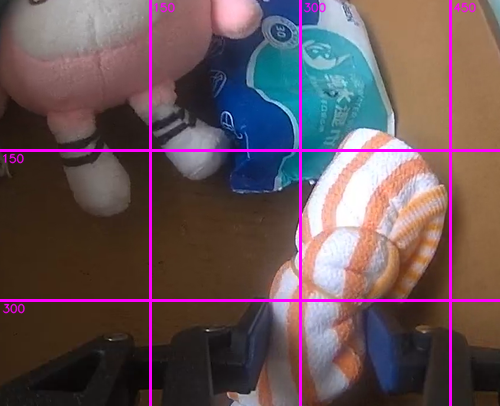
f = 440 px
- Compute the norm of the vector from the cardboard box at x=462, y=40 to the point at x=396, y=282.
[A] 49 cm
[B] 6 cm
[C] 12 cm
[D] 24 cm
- [C]
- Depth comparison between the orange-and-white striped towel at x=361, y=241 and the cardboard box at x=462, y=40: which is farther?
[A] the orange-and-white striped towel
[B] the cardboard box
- [B]
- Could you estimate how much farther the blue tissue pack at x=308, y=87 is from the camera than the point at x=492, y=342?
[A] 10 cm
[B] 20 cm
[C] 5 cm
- [C]
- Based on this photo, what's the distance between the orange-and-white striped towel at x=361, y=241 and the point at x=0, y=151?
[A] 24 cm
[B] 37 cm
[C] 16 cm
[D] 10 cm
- [C]
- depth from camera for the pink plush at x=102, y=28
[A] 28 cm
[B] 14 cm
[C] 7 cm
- [B]
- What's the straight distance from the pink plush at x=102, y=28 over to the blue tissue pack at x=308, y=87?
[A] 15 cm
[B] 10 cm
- [B]
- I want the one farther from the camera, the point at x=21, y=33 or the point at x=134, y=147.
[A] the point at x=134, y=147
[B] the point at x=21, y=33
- [A]
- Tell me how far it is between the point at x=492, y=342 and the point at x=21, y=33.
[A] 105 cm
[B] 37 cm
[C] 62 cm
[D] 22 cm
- [D]
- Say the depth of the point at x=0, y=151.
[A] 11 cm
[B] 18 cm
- [B]
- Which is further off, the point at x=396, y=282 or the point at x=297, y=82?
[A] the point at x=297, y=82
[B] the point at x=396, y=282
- [A]
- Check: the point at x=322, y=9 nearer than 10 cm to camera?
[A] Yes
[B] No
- [B]
